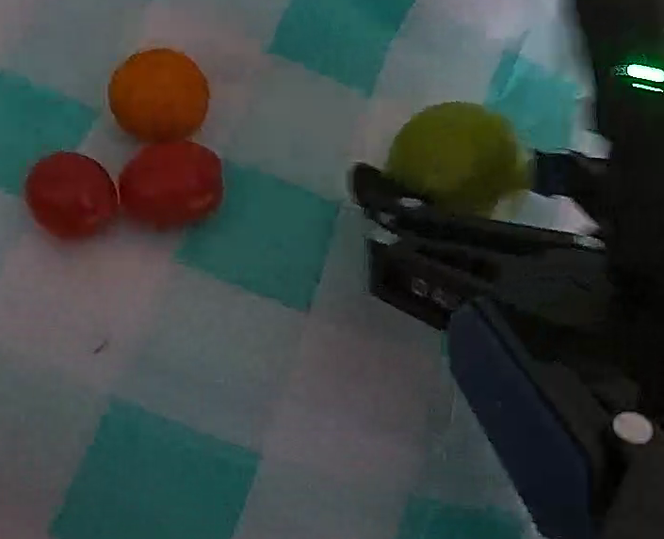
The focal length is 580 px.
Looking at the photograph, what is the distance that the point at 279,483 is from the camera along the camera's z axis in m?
0.185

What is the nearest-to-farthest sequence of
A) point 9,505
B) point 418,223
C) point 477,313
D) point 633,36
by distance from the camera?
1. point 477,313
2. point 633,36
3. point 9,505
4. point 418,223

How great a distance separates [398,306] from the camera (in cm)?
20.1

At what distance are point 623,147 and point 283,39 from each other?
16.1 cm

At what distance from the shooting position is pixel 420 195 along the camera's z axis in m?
0.206

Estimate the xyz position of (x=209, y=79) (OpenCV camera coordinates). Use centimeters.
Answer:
(-5.2, -8.1, 23.4)

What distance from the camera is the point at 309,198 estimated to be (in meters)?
0.233

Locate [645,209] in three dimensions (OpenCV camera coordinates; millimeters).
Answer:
(85, -11, 139)

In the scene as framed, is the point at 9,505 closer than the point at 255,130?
Yes

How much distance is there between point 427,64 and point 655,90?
5.84 inches

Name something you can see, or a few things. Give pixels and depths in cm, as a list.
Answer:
- orange fruit (159,94): 20.1 cm

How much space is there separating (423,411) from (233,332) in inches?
3.01

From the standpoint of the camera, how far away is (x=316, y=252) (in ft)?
0.738

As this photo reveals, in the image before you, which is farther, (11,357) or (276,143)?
(276,143)

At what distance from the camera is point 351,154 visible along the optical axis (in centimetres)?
24.8

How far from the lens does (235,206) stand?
22.2cm

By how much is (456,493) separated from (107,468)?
122 millimetres

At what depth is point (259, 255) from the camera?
217 mm
